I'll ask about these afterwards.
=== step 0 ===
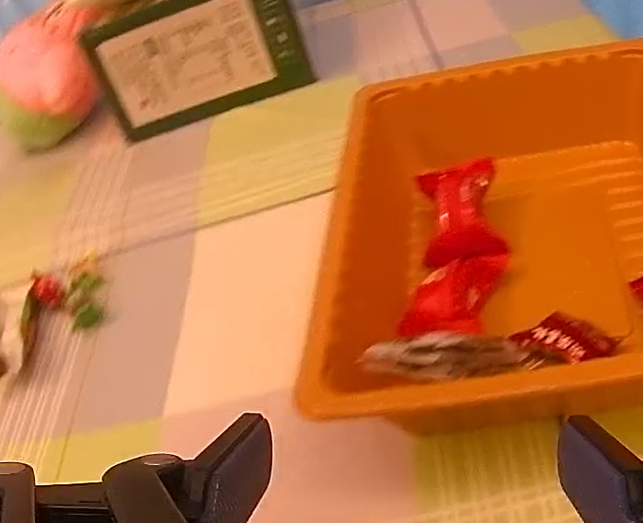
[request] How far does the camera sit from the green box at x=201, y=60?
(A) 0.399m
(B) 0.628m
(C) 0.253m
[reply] (B)
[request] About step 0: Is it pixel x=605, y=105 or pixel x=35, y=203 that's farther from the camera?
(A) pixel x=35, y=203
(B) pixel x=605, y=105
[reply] (A)
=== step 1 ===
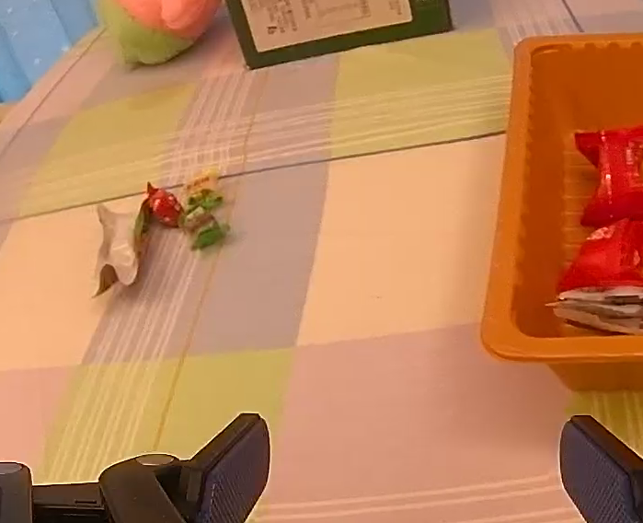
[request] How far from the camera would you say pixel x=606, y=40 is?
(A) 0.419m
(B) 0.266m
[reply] (A)
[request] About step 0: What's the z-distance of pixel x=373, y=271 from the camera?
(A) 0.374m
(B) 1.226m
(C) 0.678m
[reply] (A)
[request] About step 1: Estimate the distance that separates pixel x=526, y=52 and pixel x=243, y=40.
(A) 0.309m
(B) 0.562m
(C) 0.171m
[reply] (A)
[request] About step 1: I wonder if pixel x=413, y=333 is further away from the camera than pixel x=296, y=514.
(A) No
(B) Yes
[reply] (B)
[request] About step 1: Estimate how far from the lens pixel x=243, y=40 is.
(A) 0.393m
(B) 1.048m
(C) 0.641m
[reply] (C)
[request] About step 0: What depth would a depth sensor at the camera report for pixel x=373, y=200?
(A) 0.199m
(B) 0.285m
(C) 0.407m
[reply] (C)
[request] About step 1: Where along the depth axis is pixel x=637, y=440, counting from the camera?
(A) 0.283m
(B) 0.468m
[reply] (A)
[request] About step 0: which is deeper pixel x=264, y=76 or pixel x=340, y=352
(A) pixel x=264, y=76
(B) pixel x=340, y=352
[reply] (A)
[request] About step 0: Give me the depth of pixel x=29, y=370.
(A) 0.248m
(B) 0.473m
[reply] (B)
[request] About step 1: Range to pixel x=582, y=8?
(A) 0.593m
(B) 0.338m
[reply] (A)
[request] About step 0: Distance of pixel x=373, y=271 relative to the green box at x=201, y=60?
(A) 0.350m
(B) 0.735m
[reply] (A)
